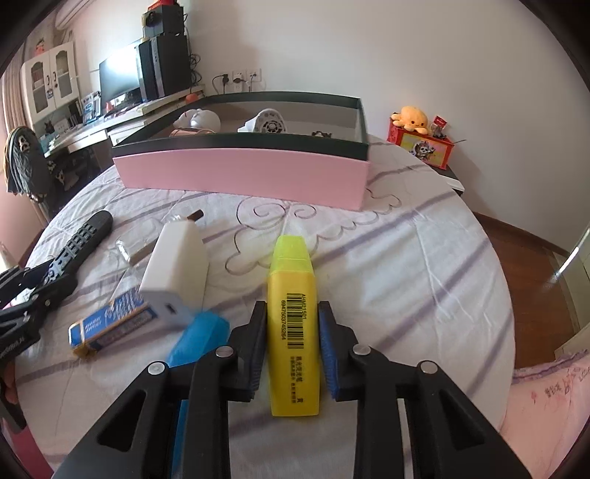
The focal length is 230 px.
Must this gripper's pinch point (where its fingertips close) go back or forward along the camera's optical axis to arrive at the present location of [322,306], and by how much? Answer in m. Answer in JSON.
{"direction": "back", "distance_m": 0.018}

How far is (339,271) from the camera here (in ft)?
0.458

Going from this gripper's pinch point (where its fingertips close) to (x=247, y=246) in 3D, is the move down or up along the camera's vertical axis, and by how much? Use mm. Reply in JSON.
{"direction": "up", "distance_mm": 40}

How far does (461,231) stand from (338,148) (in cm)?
13.6

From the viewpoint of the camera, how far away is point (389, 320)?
0.379 feet

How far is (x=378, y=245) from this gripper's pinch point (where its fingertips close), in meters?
0.078

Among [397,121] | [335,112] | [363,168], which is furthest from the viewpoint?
[397,121]

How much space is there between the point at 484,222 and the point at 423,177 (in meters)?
1.697

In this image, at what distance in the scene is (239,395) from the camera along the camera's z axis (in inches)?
2.52

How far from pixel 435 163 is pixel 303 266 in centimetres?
120.5

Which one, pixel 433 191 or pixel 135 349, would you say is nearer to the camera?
pixel 135 349

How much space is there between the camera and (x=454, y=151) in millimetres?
1022

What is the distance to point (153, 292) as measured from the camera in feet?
0.307

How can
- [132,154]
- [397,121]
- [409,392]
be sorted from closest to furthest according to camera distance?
[409,392] → [132,154] → [397,121]

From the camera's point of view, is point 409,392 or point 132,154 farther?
point 132,154

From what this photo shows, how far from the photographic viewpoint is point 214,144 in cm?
16.7

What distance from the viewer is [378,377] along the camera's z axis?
6.2cm

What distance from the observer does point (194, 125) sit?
0.257 metres

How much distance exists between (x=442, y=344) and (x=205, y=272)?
0.151 m

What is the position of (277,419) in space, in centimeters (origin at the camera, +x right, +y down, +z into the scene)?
(-0.6, 7.6, 8.3)

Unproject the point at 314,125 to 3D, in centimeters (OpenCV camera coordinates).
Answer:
(3.9, -21.0, 33.3)

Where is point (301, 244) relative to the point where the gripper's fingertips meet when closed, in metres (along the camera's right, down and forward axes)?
(0.005, -0.041, 0.007)

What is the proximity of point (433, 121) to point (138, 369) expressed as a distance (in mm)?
1478

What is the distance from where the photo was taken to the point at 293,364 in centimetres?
9.2

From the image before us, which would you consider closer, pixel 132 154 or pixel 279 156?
pixel 279 156

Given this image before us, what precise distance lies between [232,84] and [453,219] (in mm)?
1355

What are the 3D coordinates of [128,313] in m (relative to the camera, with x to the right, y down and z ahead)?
(-0.095, 0.036, 0.105)
